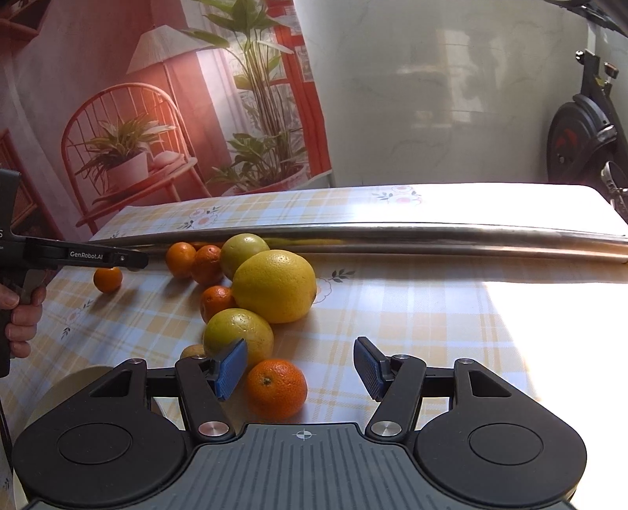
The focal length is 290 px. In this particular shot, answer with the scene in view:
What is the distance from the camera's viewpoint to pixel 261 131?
0.930 m

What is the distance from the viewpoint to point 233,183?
3.241 ft

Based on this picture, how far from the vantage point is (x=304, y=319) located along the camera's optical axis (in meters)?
0.228

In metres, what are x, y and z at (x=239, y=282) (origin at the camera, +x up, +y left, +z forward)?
(-0.006, 0.044, 0.210)

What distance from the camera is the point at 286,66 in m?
0.835

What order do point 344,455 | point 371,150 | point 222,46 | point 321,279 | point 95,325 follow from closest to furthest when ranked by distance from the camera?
point 344,455, point 321,279, point 95,325, point 222,46, point 371,150

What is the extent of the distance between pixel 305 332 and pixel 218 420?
15.8cm

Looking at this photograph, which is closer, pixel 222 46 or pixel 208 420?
pixel 208 420

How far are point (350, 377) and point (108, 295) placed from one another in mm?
313

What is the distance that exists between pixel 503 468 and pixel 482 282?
0.203 meters

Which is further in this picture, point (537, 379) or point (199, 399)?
point (537, 379)

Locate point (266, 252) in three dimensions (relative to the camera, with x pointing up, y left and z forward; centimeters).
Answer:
(1.6, 2.5, 21.1)

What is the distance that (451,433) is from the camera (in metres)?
0.052

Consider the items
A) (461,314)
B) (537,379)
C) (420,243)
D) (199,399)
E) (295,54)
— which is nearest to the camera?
(199,399)

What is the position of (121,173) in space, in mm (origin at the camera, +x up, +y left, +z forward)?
(323, 568, 769)

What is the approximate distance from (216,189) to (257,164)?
170 mm

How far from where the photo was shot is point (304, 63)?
2.806 feet

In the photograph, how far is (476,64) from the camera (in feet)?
2.618

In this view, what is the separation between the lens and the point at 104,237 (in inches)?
18.63

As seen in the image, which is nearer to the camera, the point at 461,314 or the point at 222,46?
the point at 461,314

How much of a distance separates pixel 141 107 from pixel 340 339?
35.52 inches

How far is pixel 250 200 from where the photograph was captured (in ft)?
1.379

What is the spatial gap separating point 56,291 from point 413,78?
1.333 metres
